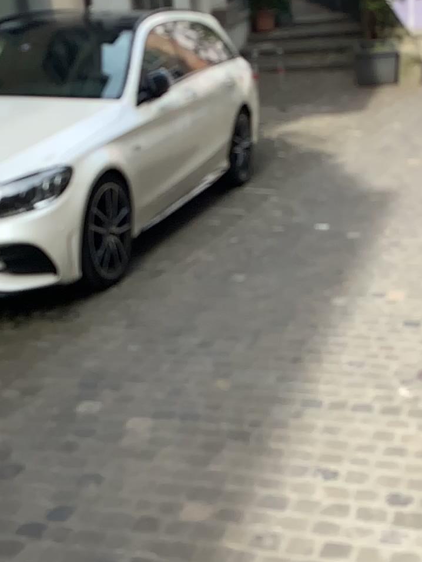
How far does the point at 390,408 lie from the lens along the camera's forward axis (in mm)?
3449

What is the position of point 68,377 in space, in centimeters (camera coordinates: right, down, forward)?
(-61, 41, 400)

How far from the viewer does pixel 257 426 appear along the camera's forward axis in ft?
11.2

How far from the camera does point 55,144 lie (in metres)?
4.95

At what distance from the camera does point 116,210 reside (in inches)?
197

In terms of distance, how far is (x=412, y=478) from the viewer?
294 cm

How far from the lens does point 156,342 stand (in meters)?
4.31

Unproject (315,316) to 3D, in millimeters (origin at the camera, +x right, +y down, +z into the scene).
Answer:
(503, 168, 4477)

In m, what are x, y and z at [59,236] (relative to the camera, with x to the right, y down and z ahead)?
(-0.76, -0.22, 4.69)

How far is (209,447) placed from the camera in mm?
3267

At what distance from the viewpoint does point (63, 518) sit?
2.89 metres

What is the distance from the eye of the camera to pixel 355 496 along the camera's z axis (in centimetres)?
287
